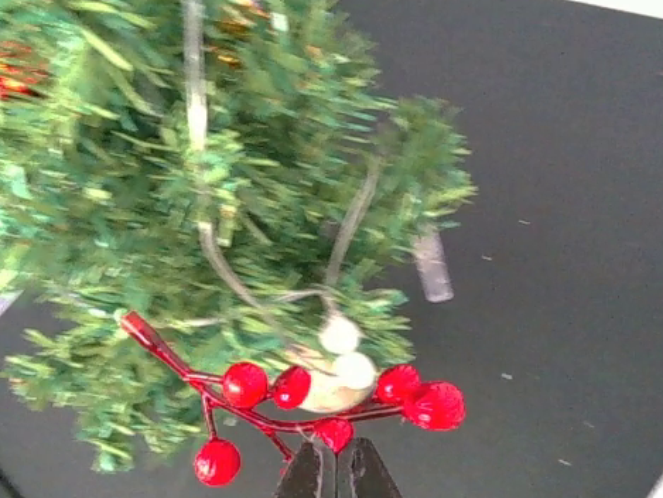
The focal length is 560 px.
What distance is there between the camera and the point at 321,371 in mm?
224

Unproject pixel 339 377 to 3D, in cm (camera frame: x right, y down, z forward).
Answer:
(0.3, 5.3, 22.6)

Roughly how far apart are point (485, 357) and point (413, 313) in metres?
0.068

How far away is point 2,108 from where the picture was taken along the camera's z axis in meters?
0.169

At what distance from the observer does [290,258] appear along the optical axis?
0.736 feet

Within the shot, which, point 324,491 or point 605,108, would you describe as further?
point 605,108

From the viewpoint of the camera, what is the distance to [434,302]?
18.16 inches

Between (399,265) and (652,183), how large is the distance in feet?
0.723

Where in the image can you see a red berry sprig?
[297, 395]

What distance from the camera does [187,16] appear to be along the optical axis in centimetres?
16.5

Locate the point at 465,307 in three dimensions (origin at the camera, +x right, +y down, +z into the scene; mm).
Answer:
(109, 48, 452)

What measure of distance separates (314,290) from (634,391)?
290mm

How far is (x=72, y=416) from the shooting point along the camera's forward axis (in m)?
0.492

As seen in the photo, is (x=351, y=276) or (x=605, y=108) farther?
(x=605, y=108)

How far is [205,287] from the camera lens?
198mm

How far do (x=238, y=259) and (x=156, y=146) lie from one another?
4.9 cm

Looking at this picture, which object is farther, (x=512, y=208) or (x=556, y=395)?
(x=512, y=208)

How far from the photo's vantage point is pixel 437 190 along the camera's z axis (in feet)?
0.815
